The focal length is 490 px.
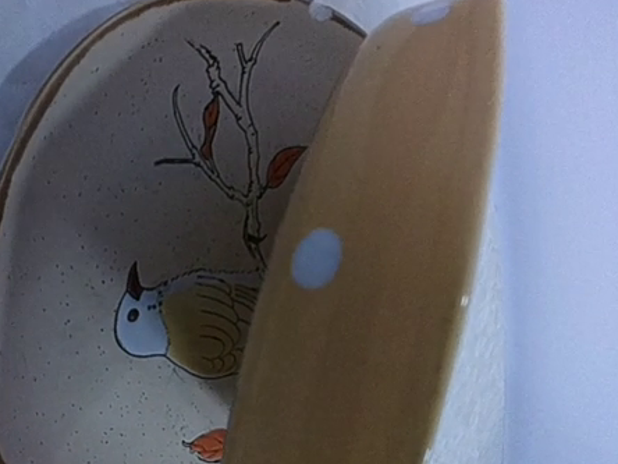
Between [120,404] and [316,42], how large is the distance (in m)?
0.116

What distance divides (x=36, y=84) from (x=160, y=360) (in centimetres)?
8.0

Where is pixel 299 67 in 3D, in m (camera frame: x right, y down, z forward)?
(-0.002, -0.047, 0.136)

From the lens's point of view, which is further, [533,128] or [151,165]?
[533,128]

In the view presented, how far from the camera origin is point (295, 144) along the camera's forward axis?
14.3 cm

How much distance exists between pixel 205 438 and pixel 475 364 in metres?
0.344

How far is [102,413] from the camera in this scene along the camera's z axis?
115 millimetres

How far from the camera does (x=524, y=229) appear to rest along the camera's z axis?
42.7cm

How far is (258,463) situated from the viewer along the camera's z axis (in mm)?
62

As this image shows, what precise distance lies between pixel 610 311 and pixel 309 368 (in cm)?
47.2

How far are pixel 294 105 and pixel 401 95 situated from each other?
0.243 ft

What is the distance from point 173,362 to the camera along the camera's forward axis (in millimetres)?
131

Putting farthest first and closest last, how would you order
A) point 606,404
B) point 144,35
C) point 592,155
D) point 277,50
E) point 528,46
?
point 606,404 > point 592,155 > point 528,46 > point 277,50 > point 144,35

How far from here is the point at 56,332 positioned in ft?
0.337

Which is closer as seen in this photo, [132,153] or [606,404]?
[132,153]

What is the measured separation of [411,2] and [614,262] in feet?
0.988

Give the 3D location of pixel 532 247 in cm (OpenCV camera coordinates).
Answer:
(21.3, 1.1, 43.7)

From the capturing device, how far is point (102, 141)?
105 millimetres

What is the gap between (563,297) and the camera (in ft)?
1.486

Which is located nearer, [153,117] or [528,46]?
[153,117]

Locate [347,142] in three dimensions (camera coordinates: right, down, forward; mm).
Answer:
(6, -13, 71)

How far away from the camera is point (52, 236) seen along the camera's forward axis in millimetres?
99

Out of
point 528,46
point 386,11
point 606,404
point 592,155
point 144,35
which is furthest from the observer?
point 606,404
